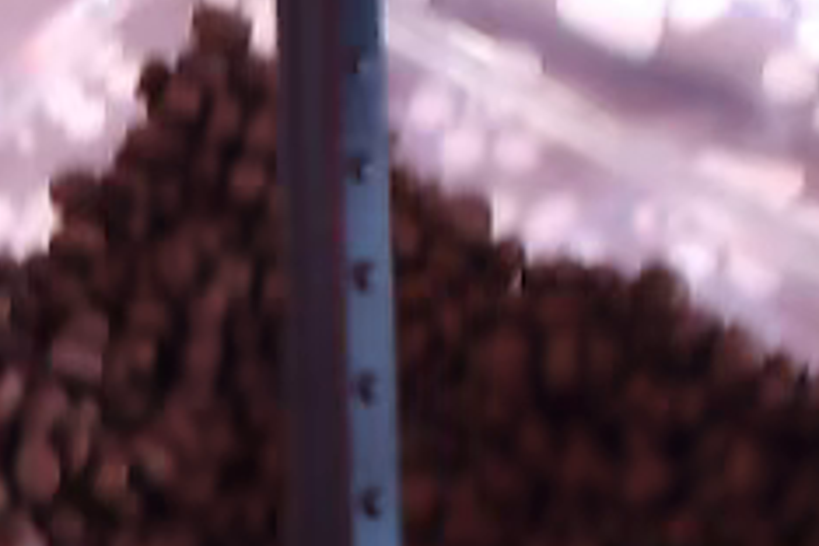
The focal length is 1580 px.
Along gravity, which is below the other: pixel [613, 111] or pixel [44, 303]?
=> pixel [613, 111]
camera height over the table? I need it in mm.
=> around 260 millimeters
